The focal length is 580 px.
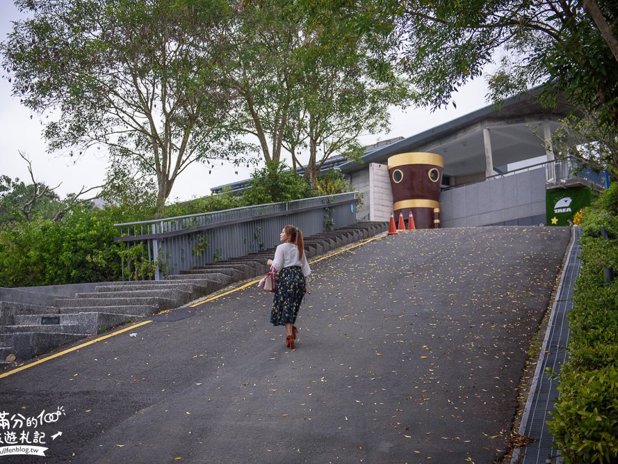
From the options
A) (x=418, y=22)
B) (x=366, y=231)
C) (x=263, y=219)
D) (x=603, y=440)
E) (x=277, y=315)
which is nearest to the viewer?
(x=603, y=440)

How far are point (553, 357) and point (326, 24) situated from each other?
6.73 meters

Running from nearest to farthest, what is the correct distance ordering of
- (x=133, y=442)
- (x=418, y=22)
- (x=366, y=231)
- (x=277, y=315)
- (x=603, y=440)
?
(x=603, y=440), (x=133, y=442), (x=277, y=315), (x=418, y=22), (x=366, y=231)

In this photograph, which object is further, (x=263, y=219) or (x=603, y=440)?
(x=263, y=219)

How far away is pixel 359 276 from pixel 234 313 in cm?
404

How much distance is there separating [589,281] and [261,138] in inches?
584

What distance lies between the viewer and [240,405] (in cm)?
593

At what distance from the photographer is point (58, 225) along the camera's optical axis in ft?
46.2

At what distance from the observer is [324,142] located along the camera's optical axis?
2298 cm

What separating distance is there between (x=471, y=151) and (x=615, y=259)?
28.5 metres

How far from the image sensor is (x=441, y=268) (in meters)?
13.9

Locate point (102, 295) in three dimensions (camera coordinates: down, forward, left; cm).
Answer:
(130, 1178, 423)

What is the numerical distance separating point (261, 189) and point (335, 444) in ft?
44.7

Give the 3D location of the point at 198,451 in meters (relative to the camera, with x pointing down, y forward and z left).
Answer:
(1.86, 4.89, 0.94)

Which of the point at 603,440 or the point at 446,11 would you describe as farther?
the point at 446,11

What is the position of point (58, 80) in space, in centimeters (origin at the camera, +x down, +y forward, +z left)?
(-449, 1704, 742)

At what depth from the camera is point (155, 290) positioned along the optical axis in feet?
37.9

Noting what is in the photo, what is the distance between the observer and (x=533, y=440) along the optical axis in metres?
4.84

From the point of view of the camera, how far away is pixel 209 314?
10383mm

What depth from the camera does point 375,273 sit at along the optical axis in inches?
541

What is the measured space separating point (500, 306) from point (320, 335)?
11.1 ft

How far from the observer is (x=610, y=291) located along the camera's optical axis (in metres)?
7.04

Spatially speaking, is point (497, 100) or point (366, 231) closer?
point (497, 100)
